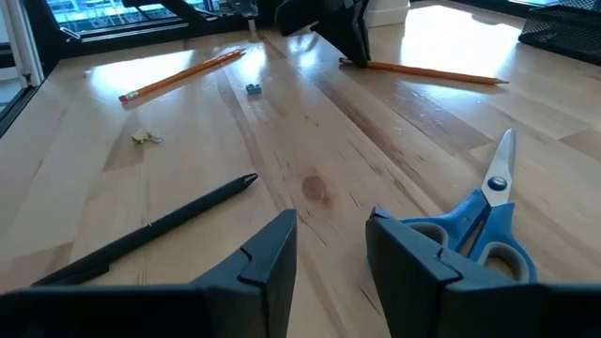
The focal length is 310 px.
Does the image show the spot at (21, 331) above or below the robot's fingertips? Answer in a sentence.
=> The spot at (21, 331) appears below the robot's fingertips in the image.
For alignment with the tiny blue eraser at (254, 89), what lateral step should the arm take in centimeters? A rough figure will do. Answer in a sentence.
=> The arm's lateral step to align the jaws with the tiny blue eraser at (254, 89) is 7 cm left.
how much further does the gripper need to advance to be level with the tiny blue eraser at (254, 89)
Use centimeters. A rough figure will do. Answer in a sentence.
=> In the gripper's forward direction, the gap from the tips to the tiny blue eraser at (254, 89) measures 25 cm.
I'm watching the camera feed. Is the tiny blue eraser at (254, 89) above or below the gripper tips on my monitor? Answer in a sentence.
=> In the image, the tiny blue eraser at (254, 89) is above the gripper tips.
